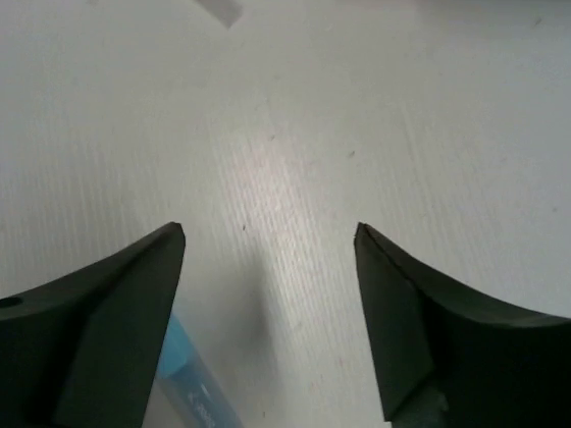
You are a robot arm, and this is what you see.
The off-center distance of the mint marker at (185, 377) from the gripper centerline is 0.05 m to the left.
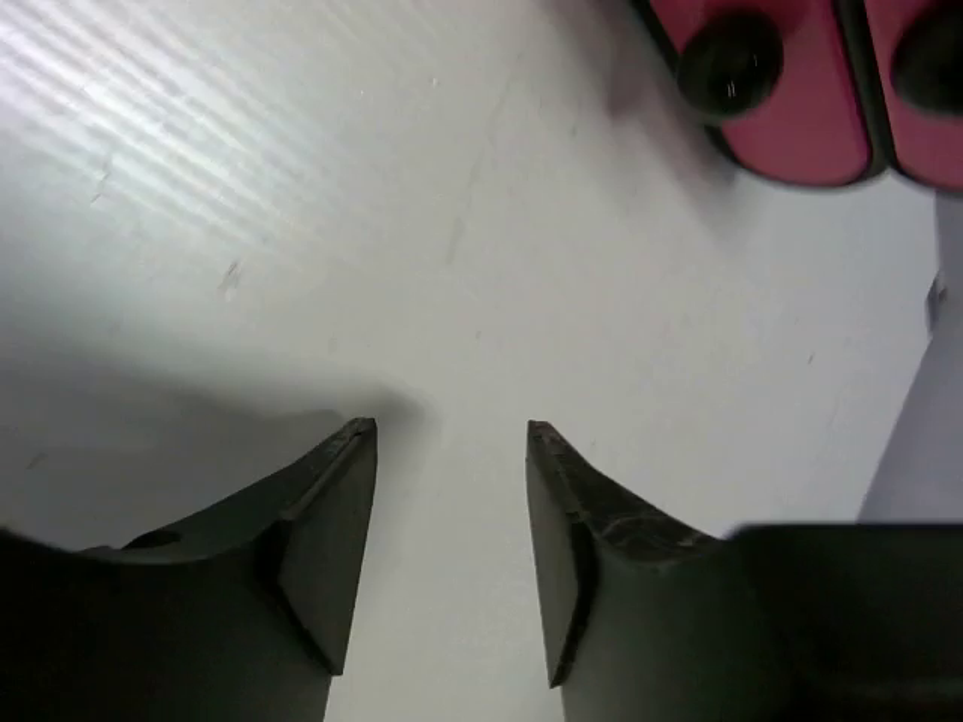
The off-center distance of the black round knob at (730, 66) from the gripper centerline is 0.08 m to the right.
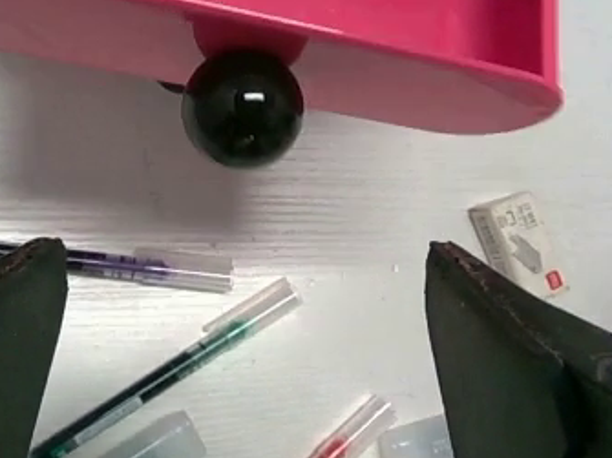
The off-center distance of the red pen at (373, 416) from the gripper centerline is 0.05 m to the right.
